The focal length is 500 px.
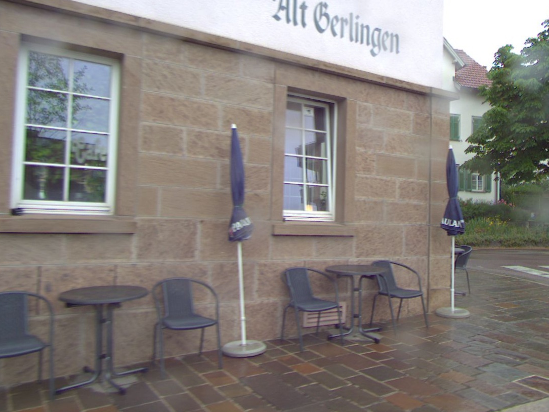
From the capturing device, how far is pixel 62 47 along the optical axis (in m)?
4.63

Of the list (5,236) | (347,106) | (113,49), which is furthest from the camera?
(347,106)

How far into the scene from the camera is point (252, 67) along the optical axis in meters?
5.38

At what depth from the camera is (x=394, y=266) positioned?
628 cm

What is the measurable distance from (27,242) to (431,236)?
474cm

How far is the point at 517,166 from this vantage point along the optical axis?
2210 cm

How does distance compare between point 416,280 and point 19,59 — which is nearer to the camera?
point 19,59

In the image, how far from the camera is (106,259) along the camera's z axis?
458cm

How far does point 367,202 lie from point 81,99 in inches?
133

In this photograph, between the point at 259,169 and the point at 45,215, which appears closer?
the point at 45,215

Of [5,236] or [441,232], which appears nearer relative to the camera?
[5,236]

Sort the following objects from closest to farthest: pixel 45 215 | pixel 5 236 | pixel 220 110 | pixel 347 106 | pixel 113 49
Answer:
pixel 5 236 < pixel 45 215 < pixel 113 49 < pixel 220 110 < pixel 347 106

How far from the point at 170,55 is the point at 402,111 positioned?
3084 mm

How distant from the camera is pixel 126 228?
4.53 metres

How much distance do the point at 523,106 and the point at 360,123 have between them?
50.2ft

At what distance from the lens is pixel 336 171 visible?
6.04m

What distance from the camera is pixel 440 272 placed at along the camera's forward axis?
6646 mm

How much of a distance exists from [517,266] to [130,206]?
10.0 meters

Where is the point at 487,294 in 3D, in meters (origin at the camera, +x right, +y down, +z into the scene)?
(3.32, 1.32, 7.58)

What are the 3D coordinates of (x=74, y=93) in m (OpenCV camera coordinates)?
(-1.87, -1.01, 4.81)

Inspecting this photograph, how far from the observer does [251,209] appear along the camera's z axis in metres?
5.34

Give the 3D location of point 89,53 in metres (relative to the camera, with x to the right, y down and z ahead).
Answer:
(-1.71, -1.37, 4.75)

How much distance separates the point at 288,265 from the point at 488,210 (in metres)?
21.2
